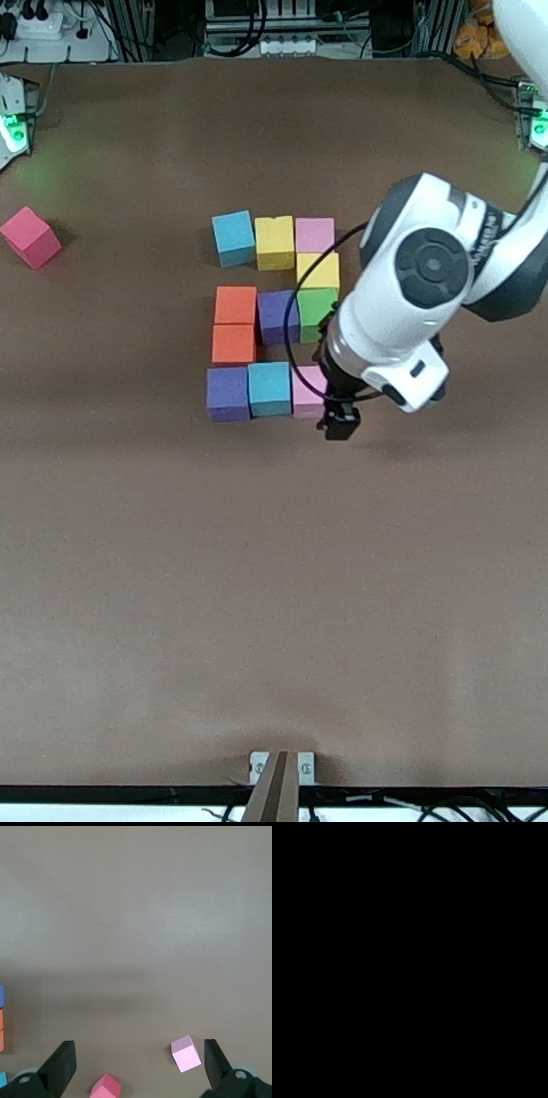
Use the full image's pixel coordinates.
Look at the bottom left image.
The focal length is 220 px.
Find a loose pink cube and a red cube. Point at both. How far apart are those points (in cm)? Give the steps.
Loose pink cube: pixel (186, 1053), depth ≈ 58.5 cm
Red cube: pixel (105, 1086), depth ≈ 60.2 cm
Difference across the image ≈ 24.0 cm
Depth difference = 60.2 - 58.5 = 1.7 cm
Distance = √(difference across the image² + depth difference²) = √(24.0² + 1.7²) = 24.1 cm
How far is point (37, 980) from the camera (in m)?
0.63
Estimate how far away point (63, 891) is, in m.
0.60
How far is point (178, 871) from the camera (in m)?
0.60
